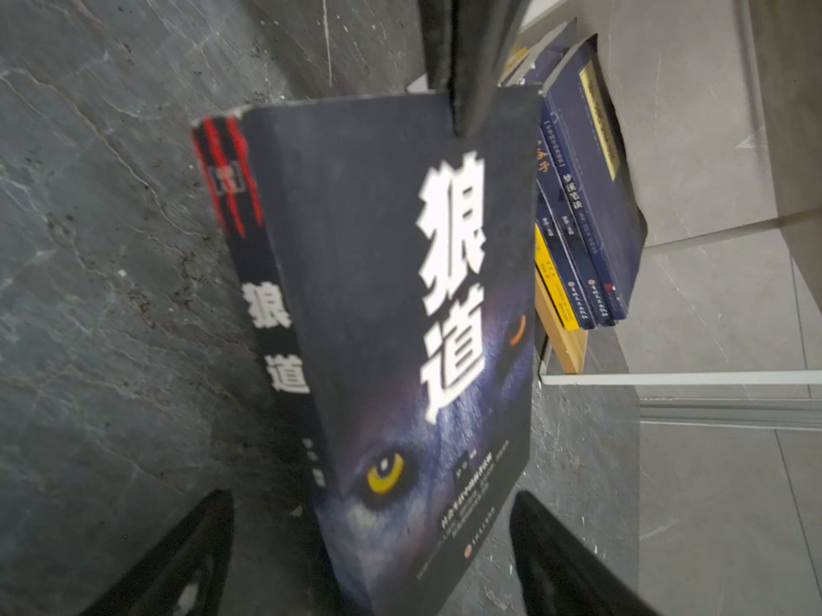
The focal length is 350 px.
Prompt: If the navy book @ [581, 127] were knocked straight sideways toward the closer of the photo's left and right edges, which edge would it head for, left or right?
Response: right

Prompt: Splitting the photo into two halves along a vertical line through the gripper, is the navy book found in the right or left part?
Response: right

